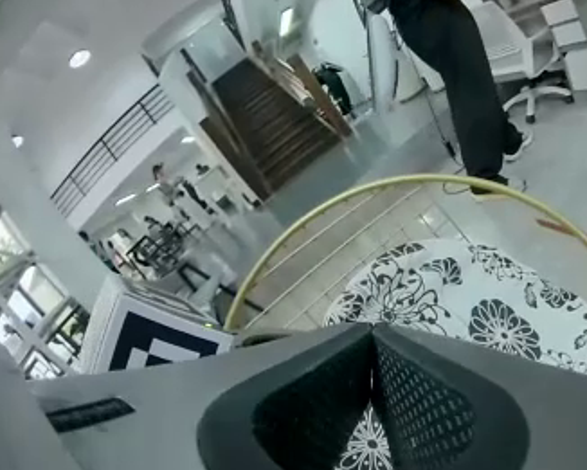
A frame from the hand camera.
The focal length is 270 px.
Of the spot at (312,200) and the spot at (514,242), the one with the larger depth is the spot at (312,200).
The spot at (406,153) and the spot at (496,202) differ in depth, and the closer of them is the spot at (496,202).
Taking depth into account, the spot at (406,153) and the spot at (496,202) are 31 in apart.
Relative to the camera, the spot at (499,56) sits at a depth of 42 in.
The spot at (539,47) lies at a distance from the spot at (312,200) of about 75 in.
